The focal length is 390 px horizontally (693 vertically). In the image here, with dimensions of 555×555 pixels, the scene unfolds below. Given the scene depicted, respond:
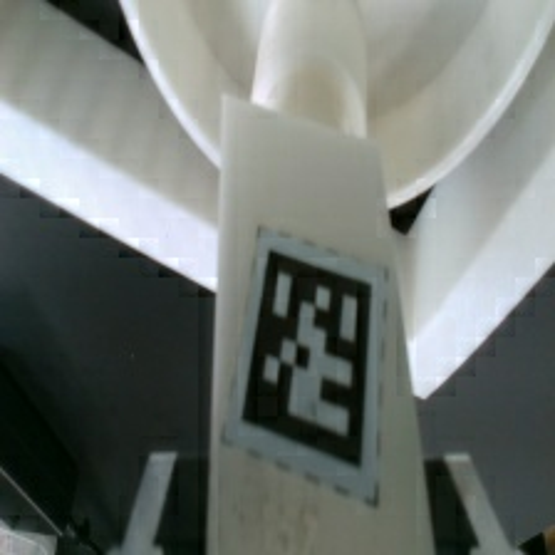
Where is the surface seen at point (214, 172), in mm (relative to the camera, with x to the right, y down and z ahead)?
(-23, -19, 133)

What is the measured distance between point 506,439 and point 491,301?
0.412 feet

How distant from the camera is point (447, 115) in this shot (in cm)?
10.3

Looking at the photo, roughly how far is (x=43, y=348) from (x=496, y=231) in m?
0.246

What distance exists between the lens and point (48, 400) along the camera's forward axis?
0.274 m

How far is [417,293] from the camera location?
147 mm

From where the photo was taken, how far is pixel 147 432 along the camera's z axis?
0.278 m

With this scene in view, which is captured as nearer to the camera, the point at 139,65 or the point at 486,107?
the point at 486,107

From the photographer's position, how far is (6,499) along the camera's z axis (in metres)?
0.283

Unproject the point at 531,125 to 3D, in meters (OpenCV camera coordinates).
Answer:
(0.067, -0.022, 0.105)

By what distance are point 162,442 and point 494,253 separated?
23.5cm

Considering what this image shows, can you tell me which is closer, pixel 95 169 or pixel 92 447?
pixel 95 169

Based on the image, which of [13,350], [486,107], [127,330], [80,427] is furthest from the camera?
[80,427]

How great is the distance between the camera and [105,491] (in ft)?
1.136

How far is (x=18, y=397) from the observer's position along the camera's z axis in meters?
0.269

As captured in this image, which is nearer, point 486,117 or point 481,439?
point 486,117

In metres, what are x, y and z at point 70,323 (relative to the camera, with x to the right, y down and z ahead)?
(-0.120, 0.016, 0.223)

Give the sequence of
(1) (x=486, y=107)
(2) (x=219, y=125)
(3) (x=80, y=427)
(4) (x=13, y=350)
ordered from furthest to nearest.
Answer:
1. (3) (x=80, y=427)
2. (4) (x=13, y=350)
3. (2) (x=219, y=125)
4. (1) (x=486, y=107)

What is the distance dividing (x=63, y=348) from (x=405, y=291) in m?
0.201

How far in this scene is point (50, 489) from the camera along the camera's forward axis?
29.8 cm

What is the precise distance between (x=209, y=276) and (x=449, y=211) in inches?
3.31

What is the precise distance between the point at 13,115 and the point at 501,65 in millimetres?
133

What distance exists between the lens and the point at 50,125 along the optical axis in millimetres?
118
